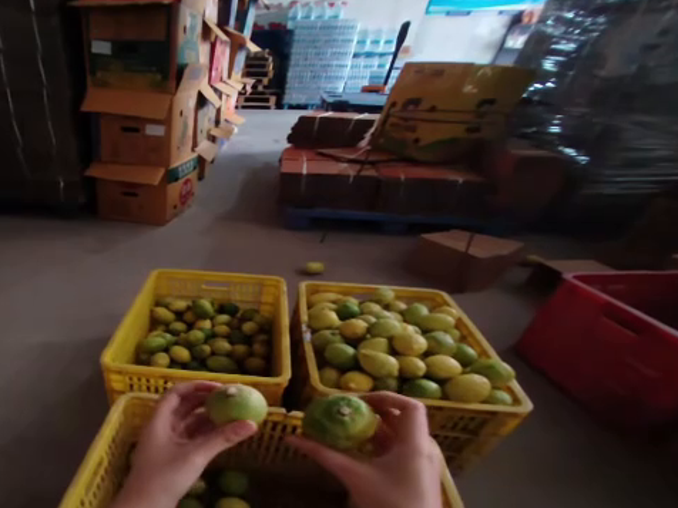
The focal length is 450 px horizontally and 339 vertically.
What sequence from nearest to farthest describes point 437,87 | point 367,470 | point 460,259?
point 367,470 < point 460,259 < point 437,87

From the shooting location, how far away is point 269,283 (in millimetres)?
1210

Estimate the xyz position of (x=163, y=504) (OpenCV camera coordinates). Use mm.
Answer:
(-111, 229, 266)

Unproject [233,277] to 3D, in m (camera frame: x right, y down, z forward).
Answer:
(-0.268, 0.075, 1.195)

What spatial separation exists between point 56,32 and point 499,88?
1895 millimetres

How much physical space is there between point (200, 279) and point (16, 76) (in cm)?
140.5

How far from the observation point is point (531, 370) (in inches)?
57.30

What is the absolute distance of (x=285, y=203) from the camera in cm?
217.0

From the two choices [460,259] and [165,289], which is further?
[460,259]

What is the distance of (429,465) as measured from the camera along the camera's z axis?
0.323 meters

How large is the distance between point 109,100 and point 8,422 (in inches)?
63.21

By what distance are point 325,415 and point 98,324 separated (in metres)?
1.061

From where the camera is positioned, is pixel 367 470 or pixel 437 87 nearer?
pixel 367 470

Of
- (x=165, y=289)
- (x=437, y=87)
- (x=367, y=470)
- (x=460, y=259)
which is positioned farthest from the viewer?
(x=437, y=87)

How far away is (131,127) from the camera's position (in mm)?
1804

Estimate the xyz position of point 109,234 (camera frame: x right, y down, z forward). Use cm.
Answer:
(-93.5, -13.6, 177.0)

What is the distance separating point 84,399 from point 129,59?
1.623m

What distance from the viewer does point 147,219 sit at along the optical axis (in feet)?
6.357

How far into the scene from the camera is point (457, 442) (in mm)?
931

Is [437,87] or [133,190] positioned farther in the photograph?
[437,87]

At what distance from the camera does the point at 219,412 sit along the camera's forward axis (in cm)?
31.9

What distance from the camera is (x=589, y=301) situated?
4.577 feet

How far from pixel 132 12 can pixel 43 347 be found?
155.5 cm
